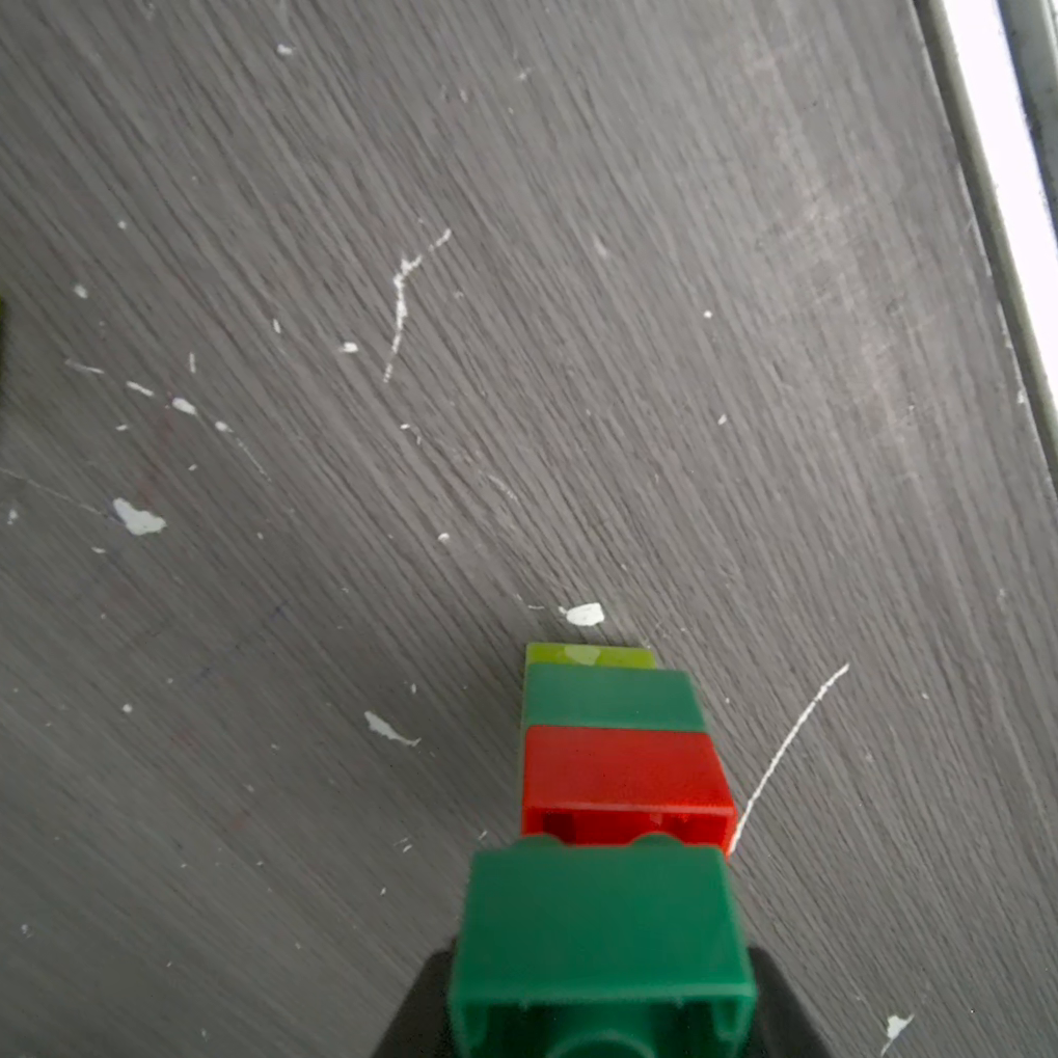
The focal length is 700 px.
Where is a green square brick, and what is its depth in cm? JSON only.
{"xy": [599, 975], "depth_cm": 7.5}
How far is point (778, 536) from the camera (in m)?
0.17
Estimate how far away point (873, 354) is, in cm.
15.9
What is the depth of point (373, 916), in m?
0.21
